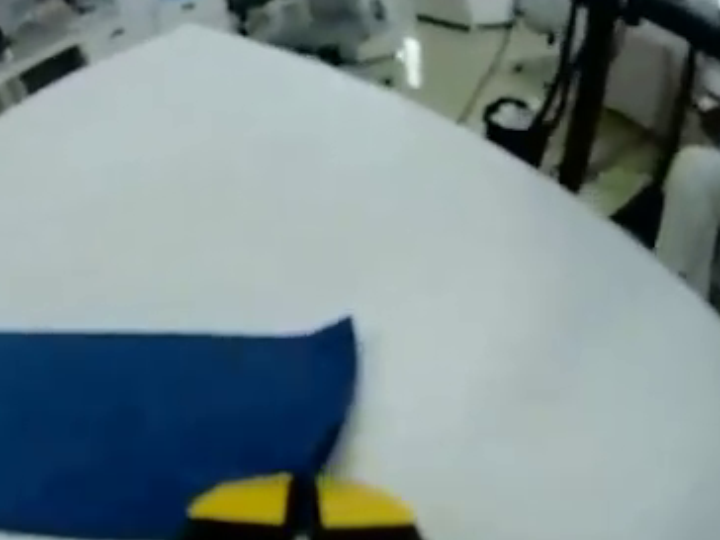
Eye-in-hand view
| deeper object, point <236, 184> vs point <436, 442> | point <236, 184> |
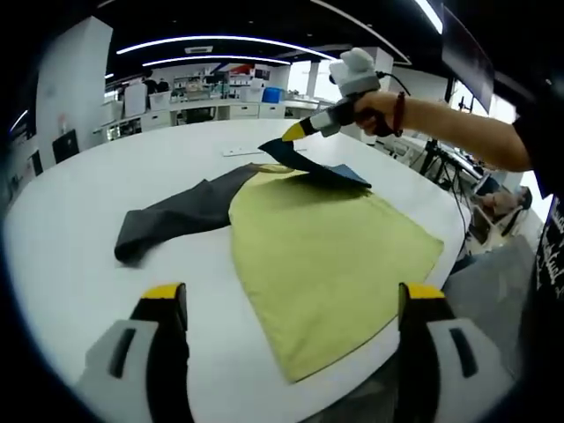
| deeper object, point <293, 233> vs point <343, 352> | point <293, 233> |
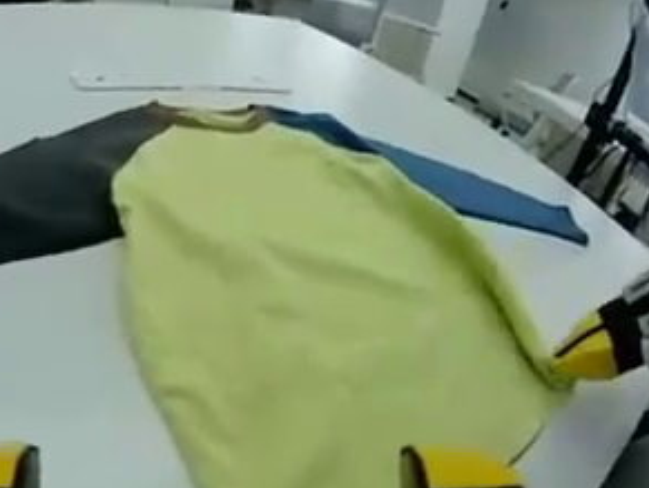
| deeper object, point <536, 137> vs point <306, 281> | point <536, 137> |
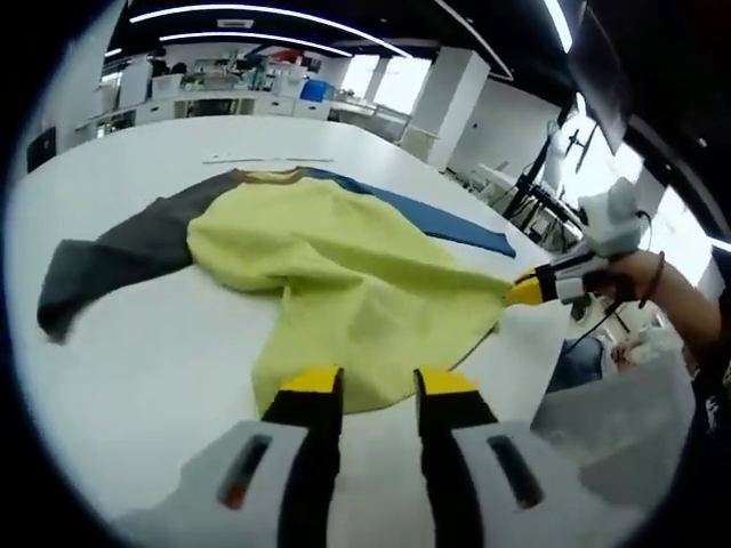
| deeper object, point <211, 171> vs point <549, 435> | point <211, 171> |
